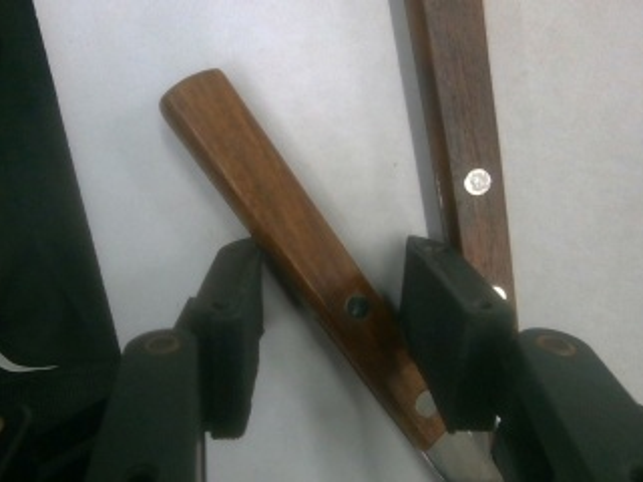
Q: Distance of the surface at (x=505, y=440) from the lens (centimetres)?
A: about 6.6 cm
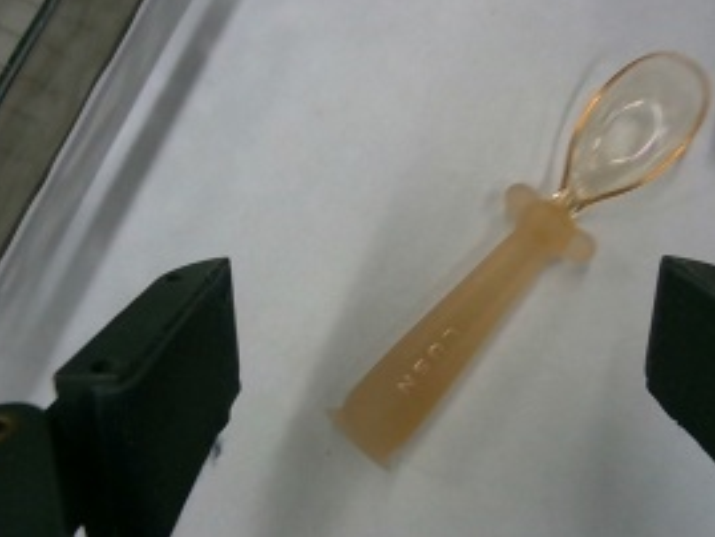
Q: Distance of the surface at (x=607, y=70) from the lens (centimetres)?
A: about 16.0 cm
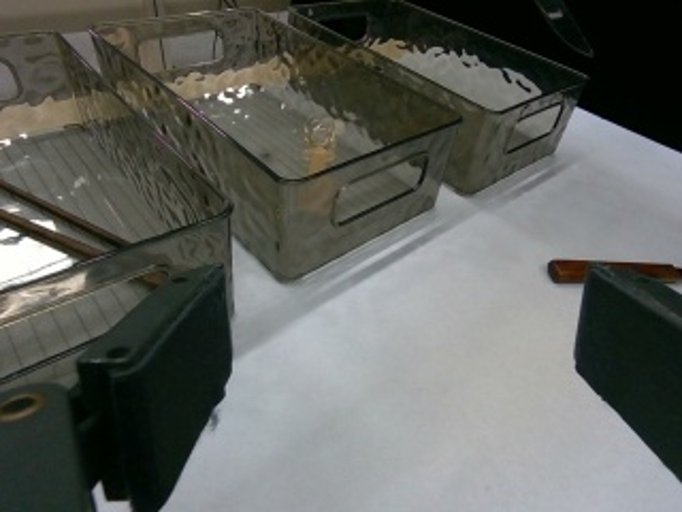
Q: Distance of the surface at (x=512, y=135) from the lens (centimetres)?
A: about 36.6 cm
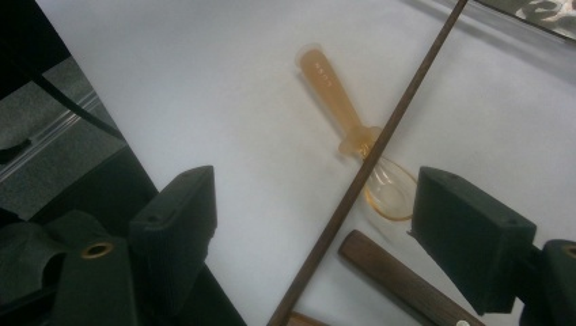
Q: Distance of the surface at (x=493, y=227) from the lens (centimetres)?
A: about 6.6 cm
